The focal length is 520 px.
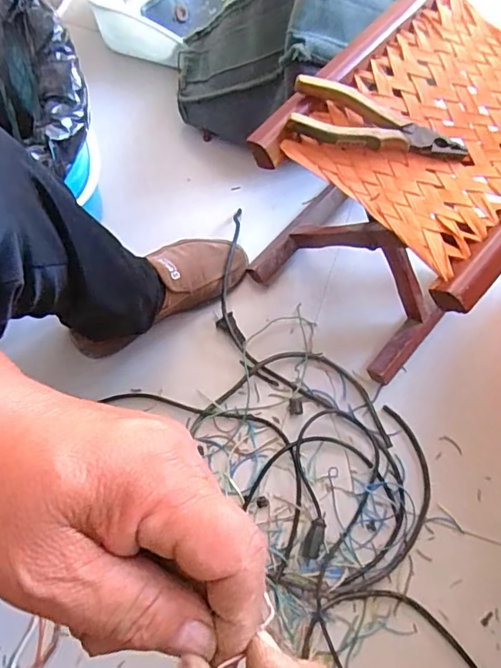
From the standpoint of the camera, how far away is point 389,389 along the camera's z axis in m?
0.702

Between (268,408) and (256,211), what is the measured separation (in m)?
0.310

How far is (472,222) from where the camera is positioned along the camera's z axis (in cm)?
45.8

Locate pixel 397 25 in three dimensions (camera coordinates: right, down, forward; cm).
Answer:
(15.0, -31.5, 51.9)

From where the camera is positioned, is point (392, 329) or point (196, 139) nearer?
point (392, 329)

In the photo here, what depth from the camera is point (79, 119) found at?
54.8 centimetres

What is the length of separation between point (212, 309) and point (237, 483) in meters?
0.239

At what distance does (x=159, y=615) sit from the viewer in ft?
0.564

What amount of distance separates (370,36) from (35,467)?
1.687 feet

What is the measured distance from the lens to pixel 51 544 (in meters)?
0.163

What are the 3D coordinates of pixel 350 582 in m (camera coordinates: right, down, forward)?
(0.119, 0.295, 0.625)

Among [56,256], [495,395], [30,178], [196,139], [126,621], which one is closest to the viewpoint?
[126,621]

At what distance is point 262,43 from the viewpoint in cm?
66.7

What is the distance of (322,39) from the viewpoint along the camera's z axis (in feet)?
1.976

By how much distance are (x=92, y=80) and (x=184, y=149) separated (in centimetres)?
21.3

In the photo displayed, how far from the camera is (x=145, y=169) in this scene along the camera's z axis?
32.56 inches

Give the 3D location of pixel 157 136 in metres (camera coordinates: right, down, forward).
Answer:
(-0.148, -0.317, 0.831)

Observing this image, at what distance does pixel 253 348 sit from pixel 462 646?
43.2cm

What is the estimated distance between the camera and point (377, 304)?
735 mm

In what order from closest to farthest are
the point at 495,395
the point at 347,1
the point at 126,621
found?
the point at 126,621
the point at 347,1
the point at 495,395

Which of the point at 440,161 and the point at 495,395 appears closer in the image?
the point at 440,161

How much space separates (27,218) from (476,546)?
0.617 metres
